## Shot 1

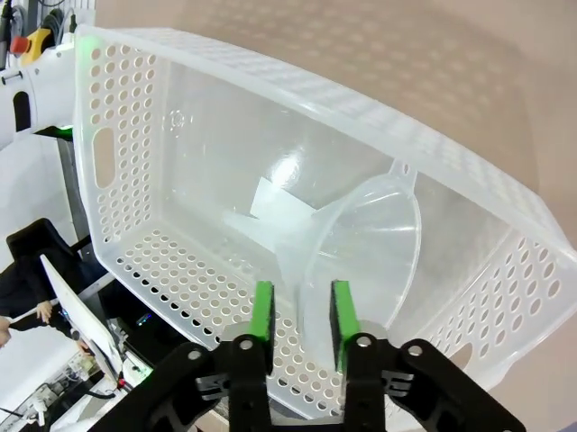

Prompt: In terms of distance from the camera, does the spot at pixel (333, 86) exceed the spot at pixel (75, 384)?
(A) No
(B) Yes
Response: A

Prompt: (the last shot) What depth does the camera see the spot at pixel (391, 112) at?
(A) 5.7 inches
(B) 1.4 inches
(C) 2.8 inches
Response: A

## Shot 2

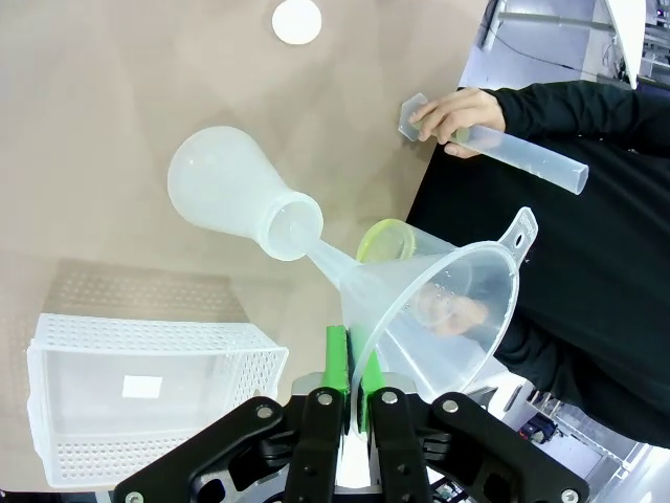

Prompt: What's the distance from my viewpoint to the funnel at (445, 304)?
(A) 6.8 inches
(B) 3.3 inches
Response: A

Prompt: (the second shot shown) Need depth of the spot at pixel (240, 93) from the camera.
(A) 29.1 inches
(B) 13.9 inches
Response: B

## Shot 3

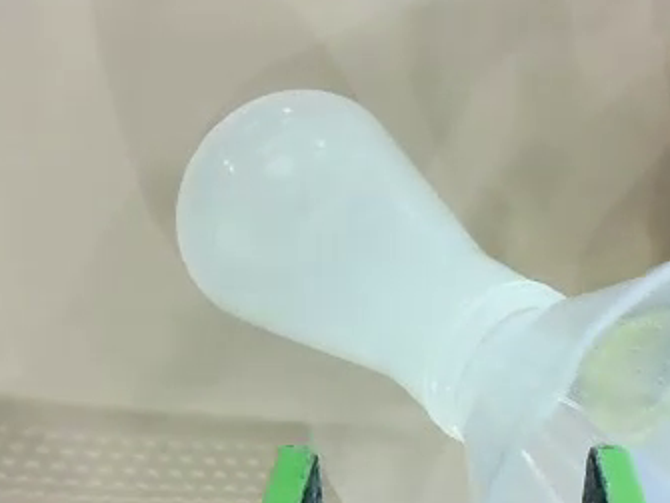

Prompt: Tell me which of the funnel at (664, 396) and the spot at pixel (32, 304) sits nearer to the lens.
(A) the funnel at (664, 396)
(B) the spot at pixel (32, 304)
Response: A

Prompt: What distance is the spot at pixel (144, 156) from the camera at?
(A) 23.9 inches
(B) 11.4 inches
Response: B

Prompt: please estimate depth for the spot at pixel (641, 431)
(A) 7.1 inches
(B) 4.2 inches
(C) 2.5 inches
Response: A

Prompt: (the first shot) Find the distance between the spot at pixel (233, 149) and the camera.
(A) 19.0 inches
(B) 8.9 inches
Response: B

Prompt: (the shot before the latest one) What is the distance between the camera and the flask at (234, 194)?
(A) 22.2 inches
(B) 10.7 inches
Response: B

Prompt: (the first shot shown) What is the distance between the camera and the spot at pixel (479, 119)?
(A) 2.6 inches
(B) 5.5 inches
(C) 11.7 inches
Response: B

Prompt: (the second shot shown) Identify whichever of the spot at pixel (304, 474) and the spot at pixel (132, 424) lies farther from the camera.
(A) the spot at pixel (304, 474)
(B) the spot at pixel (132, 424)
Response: B

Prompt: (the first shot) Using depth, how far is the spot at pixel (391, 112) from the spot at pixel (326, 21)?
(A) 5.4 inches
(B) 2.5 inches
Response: B

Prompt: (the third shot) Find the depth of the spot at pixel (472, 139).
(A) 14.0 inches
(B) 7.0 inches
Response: A

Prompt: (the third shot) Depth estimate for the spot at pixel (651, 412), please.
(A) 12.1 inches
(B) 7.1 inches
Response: B

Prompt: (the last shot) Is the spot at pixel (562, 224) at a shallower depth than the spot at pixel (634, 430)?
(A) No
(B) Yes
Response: A

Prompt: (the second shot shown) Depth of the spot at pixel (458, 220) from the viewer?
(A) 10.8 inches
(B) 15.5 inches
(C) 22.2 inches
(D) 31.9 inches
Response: C

